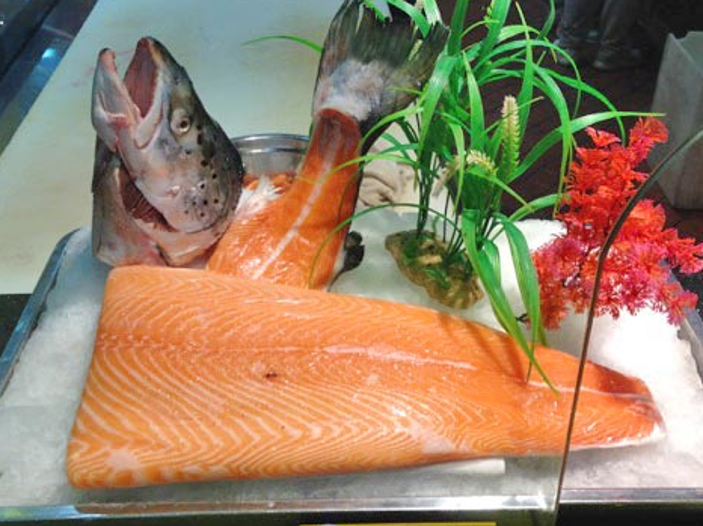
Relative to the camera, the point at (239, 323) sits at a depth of 103 cm.
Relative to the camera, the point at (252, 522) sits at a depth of 96 cm.
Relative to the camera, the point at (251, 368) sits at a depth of 100 cm.
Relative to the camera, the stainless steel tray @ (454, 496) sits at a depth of 97 cm.
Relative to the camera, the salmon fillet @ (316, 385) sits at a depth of 100 cm.
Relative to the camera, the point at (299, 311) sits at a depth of 105 cm.
